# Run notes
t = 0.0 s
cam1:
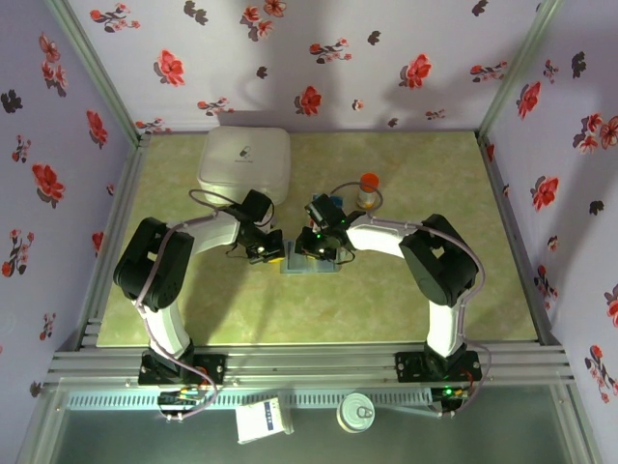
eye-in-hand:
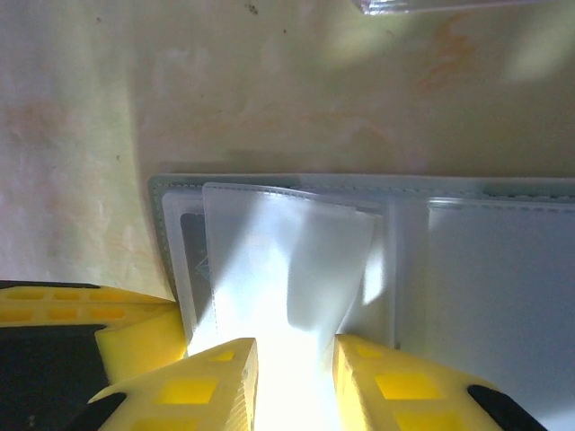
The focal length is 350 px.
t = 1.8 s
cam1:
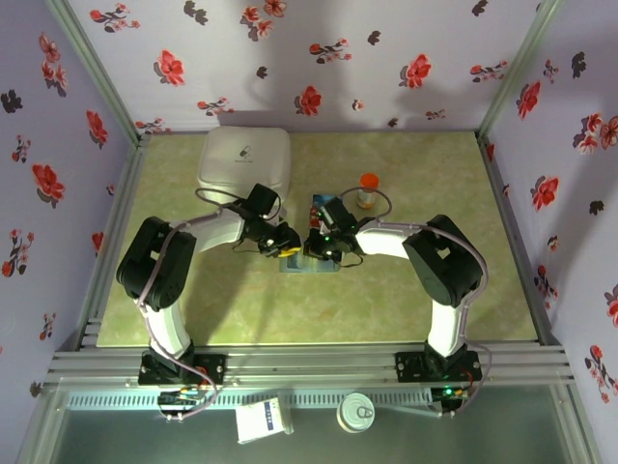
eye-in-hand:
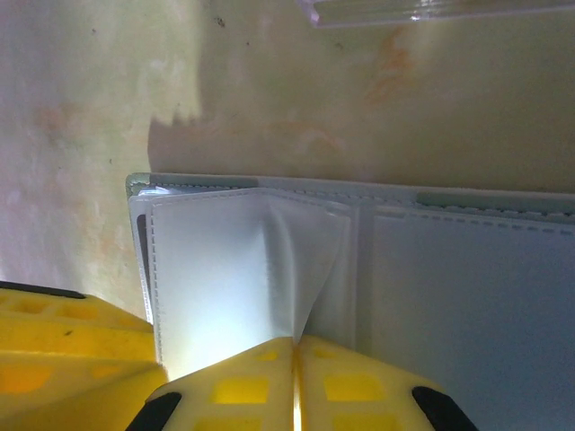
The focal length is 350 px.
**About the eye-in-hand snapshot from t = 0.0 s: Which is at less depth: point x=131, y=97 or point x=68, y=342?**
point x=68, y=342

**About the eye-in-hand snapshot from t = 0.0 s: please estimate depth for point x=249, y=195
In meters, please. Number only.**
0.100

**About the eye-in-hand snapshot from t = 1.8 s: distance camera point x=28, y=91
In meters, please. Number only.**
0.173

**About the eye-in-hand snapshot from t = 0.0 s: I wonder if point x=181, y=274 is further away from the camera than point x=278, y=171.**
yes

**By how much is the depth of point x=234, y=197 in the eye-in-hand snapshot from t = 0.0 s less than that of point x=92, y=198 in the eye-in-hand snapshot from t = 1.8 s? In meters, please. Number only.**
0.055

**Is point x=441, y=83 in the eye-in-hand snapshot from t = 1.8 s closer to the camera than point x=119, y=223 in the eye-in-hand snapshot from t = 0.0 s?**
yes

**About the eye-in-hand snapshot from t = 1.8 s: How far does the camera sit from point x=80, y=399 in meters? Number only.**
0.065

